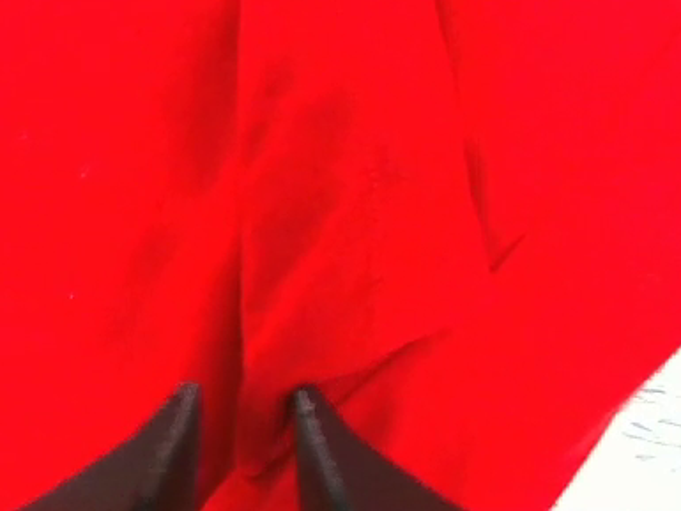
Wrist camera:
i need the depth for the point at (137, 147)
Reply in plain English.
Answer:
It's roughly 15.6 cm from the lens.
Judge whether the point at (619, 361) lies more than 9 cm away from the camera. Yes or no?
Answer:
Yes.
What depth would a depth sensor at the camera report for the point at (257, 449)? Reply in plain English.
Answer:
Approximately 15.2 cm.
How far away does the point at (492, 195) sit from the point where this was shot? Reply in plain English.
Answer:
It's roughly 15.3 cm from the lens.
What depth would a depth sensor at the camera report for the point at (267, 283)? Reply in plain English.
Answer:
14.4 cm or so.
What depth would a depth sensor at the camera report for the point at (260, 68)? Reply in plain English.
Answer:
Approximately 14.3 cm.
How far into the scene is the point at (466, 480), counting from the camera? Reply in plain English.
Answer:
Roughly 15.9 cm.
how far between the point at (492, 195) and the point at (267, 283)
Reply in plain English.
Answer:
Close to 5.1 cm.
